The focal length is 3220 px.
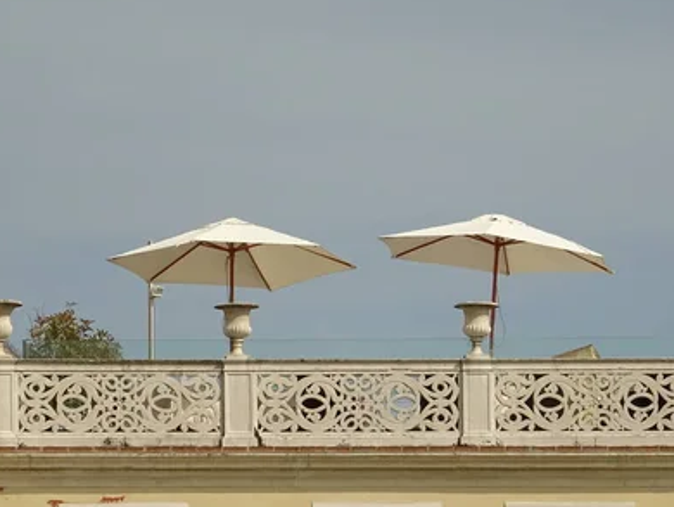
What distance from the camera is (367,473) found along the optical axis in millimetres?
36780

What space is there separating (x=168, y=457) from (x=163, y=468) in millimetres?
168

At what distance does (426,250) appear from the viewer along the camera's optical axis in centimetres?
4105

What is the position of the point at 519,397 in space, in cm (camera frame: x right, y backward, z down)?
(211, -3716, 166)

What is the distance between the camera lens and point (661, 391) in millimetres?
37113

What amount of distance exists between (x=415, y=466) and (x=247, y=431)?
6.42 feet

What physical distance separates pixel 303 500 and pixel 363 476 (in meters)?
0.74

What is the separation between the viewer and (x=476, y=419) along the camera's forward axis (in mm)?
36952

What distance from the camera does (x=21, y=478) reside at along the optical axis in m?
36.5

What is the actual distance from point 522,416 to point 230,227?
4592 millimetres

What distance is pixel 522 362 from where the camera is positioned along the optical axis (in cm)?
3716

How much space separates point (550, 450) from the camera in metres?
36.7

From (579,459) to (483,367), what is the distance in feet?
5.07

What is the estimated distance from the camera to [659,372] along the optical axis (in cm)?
3714

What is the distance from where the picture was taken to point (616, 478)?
3687 centimetres

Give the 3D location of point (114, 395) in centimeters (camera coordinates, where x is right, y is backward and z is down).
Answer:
(-253, -3678, 162)

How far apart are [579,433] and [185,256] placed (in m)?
6.13

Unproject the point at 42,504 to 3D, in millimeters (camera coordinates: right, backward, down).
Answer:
(-3341, -36545, 2841)
